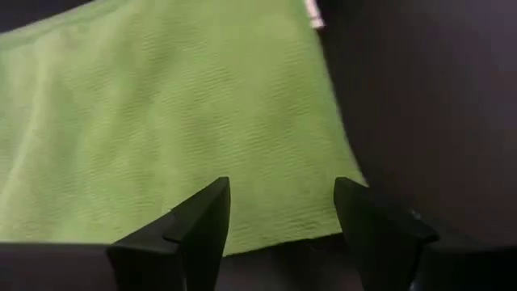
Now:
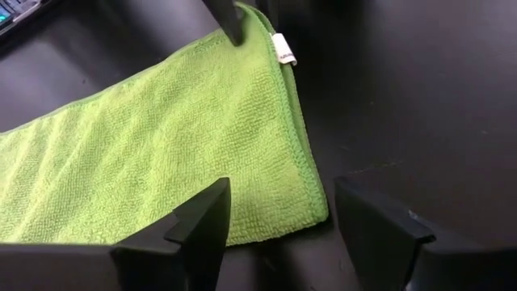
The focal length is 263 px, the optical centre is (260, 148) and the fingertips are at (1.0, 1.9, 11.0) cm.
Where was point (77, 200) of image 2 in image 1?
[64, 196]
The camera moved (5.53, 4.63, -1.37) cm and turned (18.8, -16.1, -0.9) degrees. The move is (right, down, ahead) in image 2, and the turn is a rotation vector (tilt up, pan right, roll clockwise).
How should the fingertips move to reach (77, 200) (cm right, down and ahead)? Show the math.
Same point in image 1: (64, 196)
Lens distortion: small
Without the rotation = (64, 196) rotated by (-18.8, 16.1, 0.9) degrees = (146, 276)
Parallax in y = 276 − 200 = 76 px
Pixels from centre = 276 − 148 = 128 px
Depth = (focal length × move down − pixels from centre × move ahead) ÷ parallax = (263 × 4.63 − 128 × (-1.37)) ÷ 76 = (1217.69 − (-175.36)) ÷ 76 = 1393.05 ÷ 76 = 18.3 cm
Right of the camera ≈ -13.0 cm
Down from the camera ≈ 3.7 cm
Offset = (right, down, depth) − fingertips = (-13.0, 3.7, 18.3) − (1.0, 1.9, 11.0) = (-14.0, 1.8, 7.3) cm
If I closed now, would that point be between the fingertips? no
